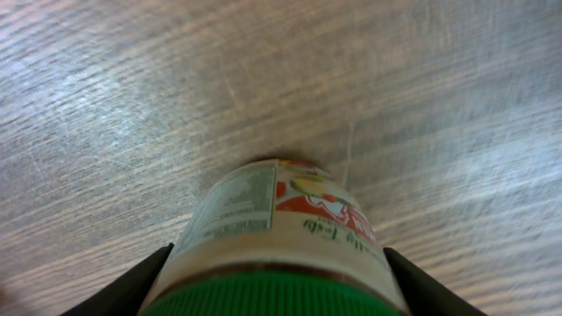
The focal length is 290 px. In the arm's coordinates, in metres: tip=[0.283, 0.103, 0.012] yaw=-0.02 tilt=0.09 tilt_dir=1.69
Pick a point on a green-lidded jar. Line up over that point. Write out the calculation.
Green-lidded jar: at (264, 211)
Going straight down, the gripper lands at: (278, 220)
Error right in the image: about -0.004 m
Error up in the image: about 0.026 m
Image right, in the arm's axes = (cos(yaw), sin(yaw)) = (cos(-0.02), sin(-0.02)) = (1.000, -0.020)
Image up, in the arm's axes = (-sin(yaw), cos(yaw)) = (0.020, 1.000)
Move = error right * image right + error up * image up = -0.004 * (1.000, -0.020) + 0.026 * (0.020, 1.000) = (-0.003, 0.026) m
New position = tip + move = (0.283, 0.103) + (-0.003, 0.026) = (0.280, 0.129) m
Distance to move = sqrt((-0.003)^2 + 0.026^2) = 0.026 m
Already lined up (within 0.02 m)? 0.026 >= 0.02, so no
